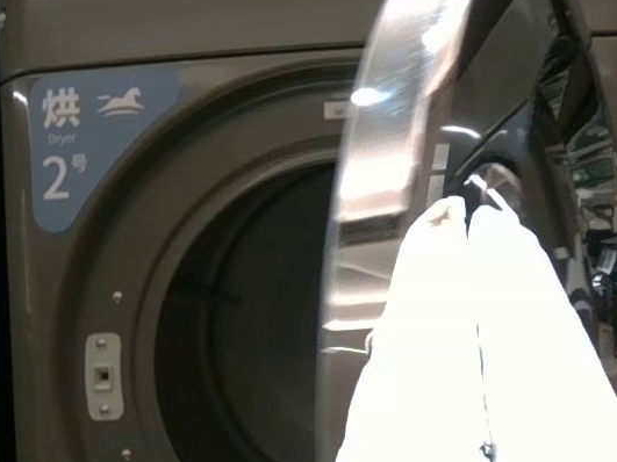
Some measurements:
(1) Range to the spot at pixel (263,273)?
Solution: Maybe 73.5 centimetres.
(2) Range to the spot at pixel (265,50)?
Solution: Maybe 72.1 centimetres.
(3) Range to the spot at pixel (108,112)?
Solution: Maybe 73.3 centimetres.
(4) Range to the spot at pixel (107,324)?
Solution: Maybe 72.8 centimetres.
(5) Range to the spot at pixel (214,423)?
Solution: Maybe 72.1 centimetres.
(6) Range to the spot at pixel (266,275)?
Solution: Maybe 73.4 centimetres.
